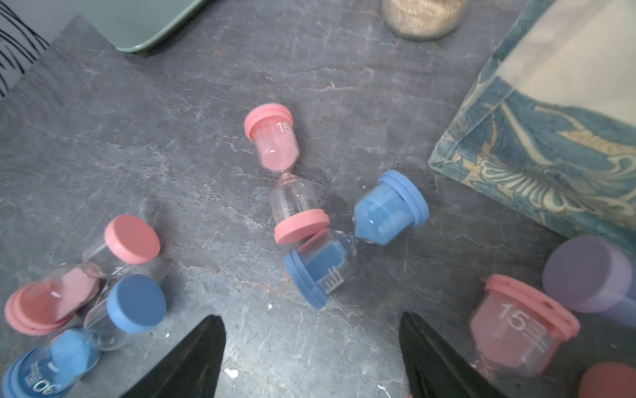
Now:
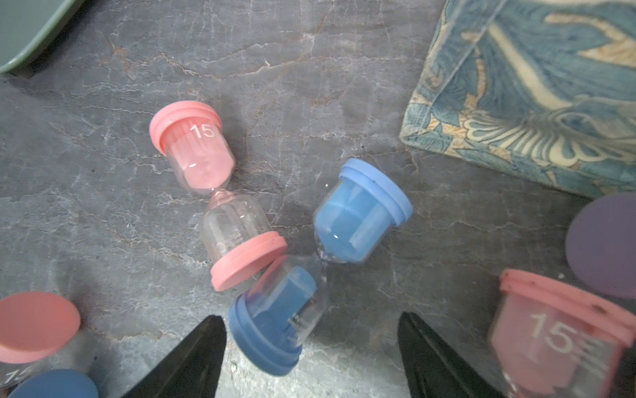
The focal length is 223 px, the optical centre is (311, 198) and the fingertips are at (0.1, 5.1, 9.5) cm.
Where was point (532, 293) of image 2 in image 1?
[505, 290]
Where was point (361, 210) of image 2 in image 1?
[390, 209]
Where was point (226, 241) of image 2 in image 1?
[290, 209]
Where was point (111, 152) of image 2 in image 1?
[200, 127]
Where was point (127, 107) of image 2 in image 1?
[217, 96]
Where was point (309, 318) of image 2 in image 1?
[342, 274]
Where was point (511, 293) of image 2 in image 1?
[492, 290]
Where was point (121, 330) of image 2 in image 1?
[189, 260]
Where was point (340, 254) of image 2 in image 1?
[370, 236]
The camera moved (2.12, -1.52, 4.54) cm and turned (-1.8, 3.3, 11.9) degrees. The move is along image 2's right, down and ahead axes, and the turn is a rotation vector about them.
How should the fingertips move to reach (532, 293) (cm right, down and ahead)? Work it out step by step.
Match in image 1: (505, 290)
Lens distortion: small
With the camera's turn undone = (505, 290) rotated by (1.8, -3.3, -11.9) degrees = (495, 240)
Parallax in y = 240 - 293 = -53 px
Pixels from centre = 240 - 198 = 42 px
Depth = (focal length · move down - pixels from centre · move ahead) / parallax = (223 · (-1.52) - 42 · 4.54) / (-53) = (-338.96 - 190.68) / (-53) = -529.64 / (-53) = 10.0 cm
Right of the camera ≈ 10.0 cm
Down from the camera ≈ 4.0 cm
From the fingertips = (right, down, depth) - fingertips = (10.0, 4.0, 10.0) - (0.1, 5.1, 9.5) = (9.9, -1.1, 0.5) cm
Would the fingertips close on that exact spot? no
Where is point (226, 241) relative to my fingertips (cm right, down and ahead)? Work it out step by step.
Match in image 1: (290, 209)
Lens distortion: small
With the camera's turn undone = (290, 209) rotated by (1.8, -3.3, -11.9) degrees = (279, 208)
Parallax in x = 279 - 226 = 53 px
Pixels from centre = 279 - 311 = -32 px
Depth = (focal length · move right - pixels from centre · move ahead) / parallax = (223 · 2.12 - (-32) · 4.54) / 53 = (472.76 - (-145.28)) / 53 = 618.04 / 53 = 11.7 cm
Right of the camera ≈ -4.5 cm
Down from the camera ≈ 2.1 cm
From the fingertips = (right, down, depth) - fingertips = (-4.5, 2.1, 11.7) - (0.1, 5.1, 9.5) = (-4.6, -3.0, 2.2) cm
Would the fingertips close on that exact spot? no
